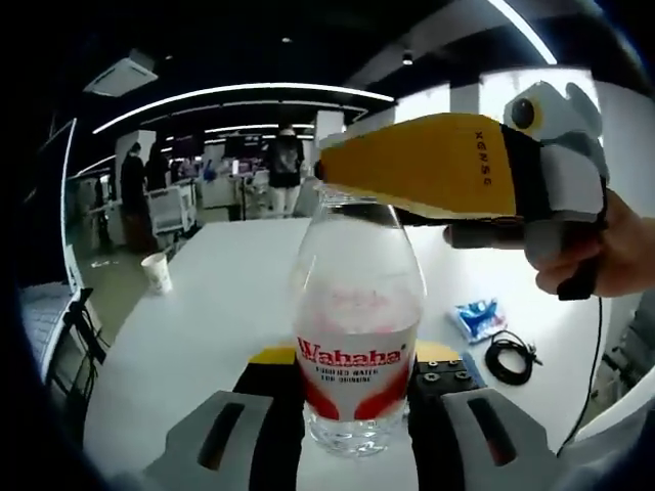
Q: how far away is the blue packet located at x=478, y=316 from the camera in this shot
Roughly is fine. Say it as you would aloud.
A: Thirty-six centimetres
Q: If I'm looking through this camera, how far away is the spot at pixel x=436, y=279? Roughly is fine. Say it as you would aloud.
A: Fifty-six centimetres
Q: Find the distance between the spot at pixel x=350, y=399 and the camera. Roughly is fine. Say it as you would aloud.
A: Seven centimetres
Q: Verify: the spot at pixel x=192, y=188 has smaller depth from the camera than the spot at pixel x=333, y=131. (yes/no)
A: Yes
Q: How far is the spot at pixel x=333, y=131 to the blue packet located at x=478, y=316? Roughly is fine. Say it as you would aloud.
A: Five hundred seventy-seven centimetres
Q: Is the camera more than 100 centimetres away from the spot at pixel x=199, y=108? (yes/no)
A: Yes
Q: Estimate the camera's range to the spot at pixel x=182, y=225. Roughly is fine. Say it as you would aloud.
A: One hundred ninety-three centimetres
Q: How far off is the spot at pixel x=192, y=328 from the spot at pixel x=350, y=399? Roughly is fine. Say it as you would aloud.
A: Thirty-eight centimetres
